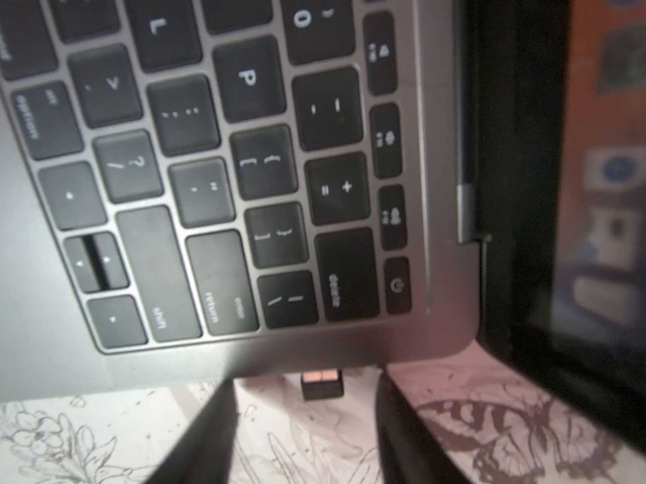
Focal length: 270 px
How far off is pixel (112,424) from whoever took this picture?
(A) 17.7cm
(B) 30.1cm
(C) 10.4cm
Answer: (C)
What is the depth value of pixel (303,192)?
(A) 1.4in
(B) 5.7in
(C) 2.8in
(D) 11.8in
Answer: (C)
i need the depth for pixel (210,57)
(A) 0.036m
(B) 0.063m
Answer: (B)
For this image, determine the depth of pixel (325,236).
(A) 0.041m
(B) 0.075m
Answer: (B)
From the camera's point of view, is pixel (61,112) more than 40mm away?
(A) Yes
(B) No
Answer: (A)
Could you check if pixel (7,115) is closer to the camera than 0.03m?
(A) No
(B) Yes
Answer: (A)
